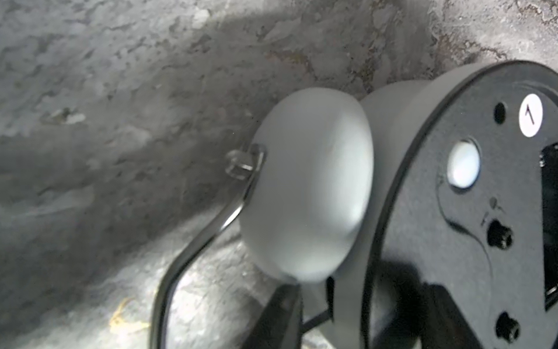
**What's the depth to pixel (x=526, y=343)? Tell me briefly.**
By my estimate, pixel (x=526, y=343) is 12.9 centimeters from the camera.

**What distance separates pixel (x=161, y=201) from the camera? Answer in a sentence.**
In this image, the depth of pixel (x=161, y=201) is roughly 11.8 centimeters.

**Does the camera see pixel (x=16, y=69) from a shorter distance than pixel (x=537, y=194)? True or false?**
true

